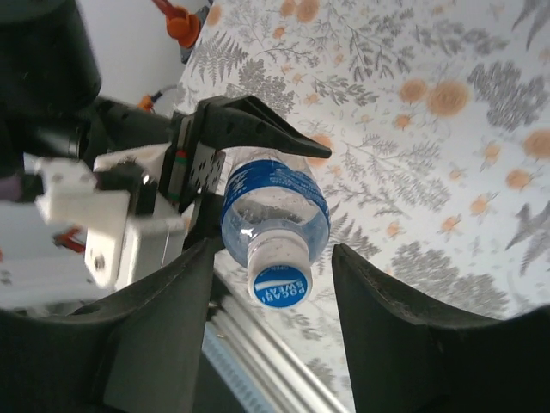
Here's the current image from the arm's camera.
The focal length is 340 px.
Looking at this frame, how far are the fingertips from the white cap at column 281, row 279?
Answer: Around 1.4 centimeters to the white cap at column 281, row 279.
